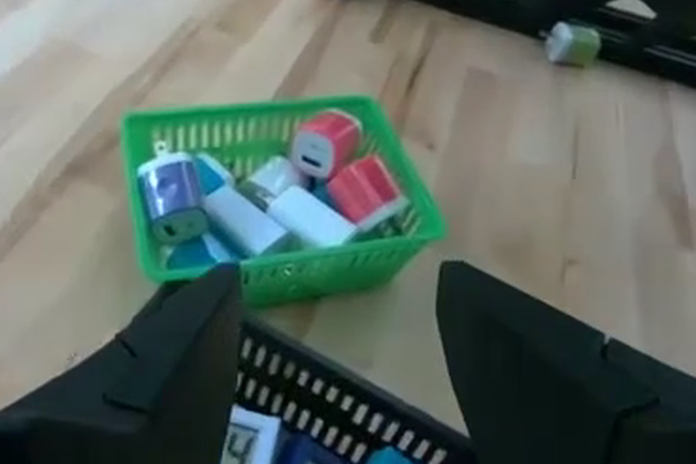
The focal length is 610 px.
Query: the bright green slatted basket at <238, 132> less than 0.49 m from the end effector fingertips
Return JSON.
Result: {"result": true}
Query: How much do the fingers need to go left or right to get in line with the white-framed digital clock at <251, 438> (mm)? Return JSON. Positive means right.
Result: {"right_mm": -25}
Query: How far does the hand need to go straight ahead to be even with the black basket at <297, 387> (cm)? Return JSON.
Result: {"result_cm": 11.9}
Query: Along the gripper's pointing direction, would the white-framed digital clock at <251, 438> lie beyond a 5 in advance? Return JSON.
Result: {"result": false}
